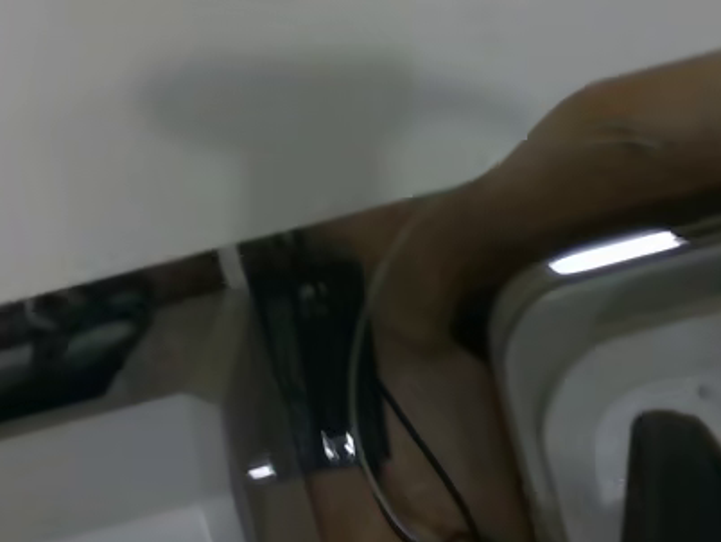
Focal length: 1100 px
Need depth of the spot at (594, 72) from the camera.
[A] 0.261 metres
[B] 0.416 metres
B
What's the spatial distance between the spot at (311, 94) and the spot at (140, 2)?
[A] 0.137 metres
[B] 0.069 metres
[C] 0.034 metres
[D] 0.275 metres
B
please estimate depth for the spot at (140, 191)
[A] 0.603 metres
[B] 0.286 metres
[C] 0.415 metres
C
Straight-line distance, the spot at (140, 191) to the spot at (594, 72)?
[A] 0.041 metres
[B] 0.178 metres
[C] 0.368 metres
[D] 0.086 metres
B
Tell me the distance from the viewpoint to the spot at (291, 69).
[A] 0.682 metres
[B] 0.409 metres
B
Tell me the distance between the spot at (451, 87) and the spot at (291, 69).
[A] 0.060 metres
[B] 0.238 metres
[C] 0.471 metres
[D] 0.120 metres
A
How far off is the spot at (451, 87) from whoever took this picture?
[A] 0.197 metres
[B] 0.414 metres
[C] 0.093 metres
B
